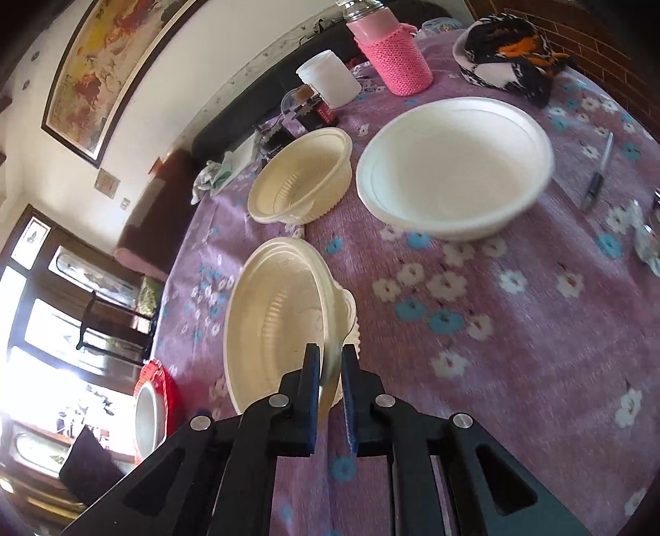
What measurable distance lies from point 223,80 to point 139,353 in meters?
1.965

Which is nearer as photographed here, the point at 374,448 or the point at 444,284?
the point at 374,448

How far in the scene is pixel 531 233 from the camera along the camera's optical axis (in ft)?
0.436

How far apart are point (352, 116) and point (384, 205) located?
0.277 metres

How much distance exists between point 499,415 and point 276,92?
1614mm

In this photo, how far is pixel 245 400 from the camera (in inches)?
6.43

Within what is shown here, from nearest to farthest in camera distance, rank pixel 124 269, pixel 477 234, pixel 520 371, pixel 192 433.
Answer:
pixel 192 433, pixel 520 371, pixel 477 234, pixel 124 269

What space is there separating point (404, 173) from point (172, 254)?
1534 millimetres

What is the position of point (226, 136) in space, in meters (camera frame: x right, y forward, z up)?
(-0.650, 1.354, 0.966)

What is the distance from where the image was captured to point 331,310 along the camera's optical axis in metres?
0.119

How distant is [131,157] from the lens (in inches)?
59.03

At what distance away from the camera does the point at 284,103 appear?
14.82 inches

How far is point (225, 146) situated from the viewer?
140.7 centimetres

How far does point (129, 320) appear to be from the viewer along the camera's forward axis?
1565mm

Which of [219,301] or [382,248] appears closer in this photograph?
[382,248]

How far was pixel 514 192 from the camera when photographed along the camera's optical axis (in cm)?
14.3

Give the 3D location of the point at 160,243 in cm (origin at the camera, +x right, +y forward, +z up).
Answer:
(-99.9, 127.7, 25.3)

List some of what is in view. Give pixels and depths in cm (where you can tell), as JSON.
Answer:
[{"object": "cream bowl", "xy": [281, 322], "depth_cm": 18.7}, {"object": "pen", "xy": [596, 177]}, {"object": "pink knitted bottle", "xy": [394, 54]}, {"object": "white jar", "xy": [332, 78], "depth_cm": 33.9}, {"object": "white bowl", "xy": [454, 165], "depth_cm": 18.2}]
